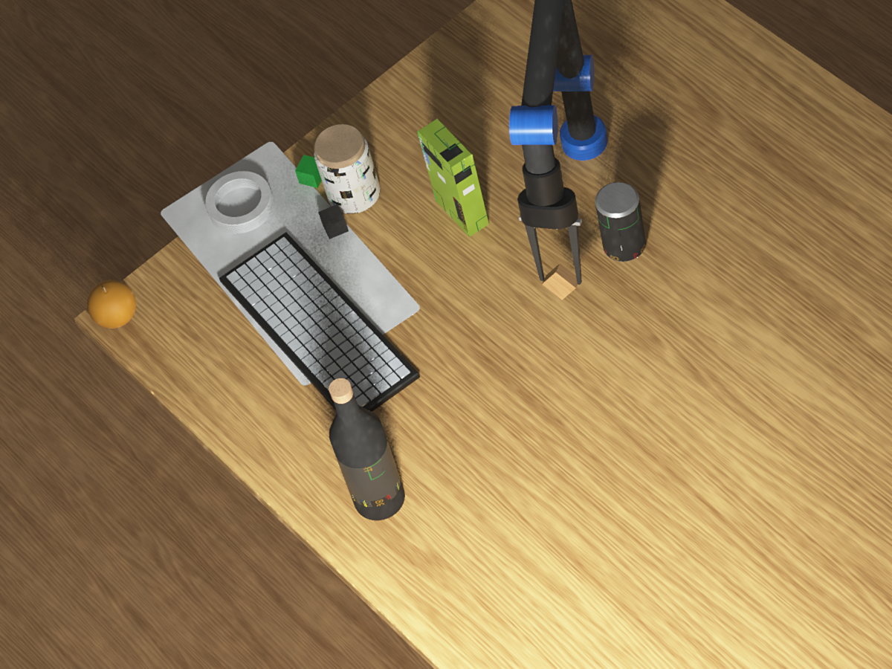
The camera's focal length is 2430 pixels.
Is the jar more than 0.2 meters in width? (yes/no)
No
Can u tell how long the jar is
Around 0.15 meters
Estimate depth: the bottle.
Around 3.37 meters
